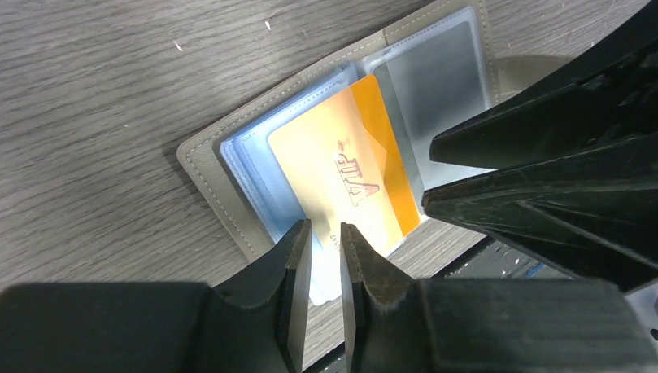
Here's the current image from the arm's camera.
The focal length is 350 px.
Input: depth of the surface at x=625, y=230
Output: 12.1 cm
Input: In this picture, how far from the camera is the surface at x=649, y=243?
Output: 11.8 cm
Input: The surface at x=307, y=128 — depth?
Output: 14.0 cm
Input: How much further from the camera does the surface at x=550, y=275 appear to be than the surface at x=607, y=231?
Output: 19.2 cm
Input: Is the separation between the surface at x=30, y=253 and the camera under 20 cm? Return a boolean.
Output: True
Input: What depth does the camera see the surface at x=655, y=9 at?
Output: 11.4 cm
